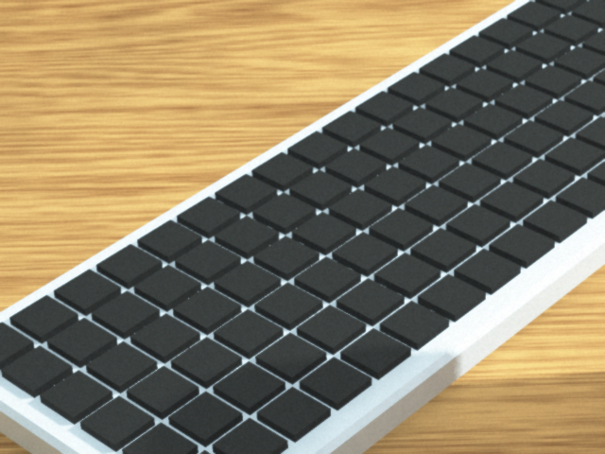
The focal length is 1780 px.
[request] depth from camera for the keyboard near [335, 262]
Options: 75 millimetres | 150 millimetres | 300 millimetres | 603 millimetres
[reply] 603 millimetres
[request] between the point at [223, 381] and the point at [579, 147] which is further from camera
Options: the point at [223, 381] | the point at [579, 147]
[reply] the point at [579, 147]
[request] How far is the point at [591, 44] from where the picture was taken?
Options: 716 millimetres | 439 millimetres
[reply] 716 millimetres
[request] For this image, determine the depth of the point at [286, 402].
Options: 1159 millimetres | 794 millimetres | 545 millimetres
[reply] 545 millimetres
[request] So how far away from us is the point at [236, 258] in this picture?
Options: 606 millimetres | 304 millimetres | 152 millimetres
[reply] 606 millimetres
